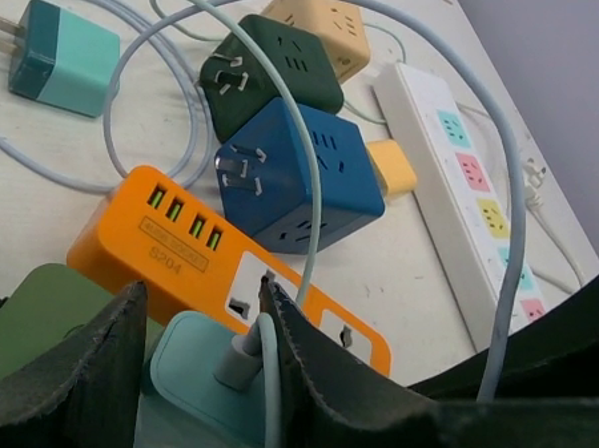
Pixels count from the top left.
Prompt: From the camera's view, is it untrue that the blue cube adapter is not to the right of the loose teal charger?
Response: Yes.

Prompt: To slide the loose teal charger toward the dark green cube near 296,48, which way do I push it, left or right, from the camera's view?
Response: Right.

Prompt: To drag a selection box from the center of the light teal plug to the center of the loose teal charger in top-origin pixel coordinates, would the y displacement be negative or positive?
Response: Negative.

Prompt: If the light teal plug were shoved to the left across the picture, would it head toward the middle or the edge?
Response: The edge.

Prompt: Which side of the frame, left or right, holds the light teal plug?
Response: Left.

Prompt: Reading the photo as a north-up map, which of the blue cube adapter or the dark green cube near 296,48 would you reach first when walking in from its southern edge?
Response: The blue cube adapter.

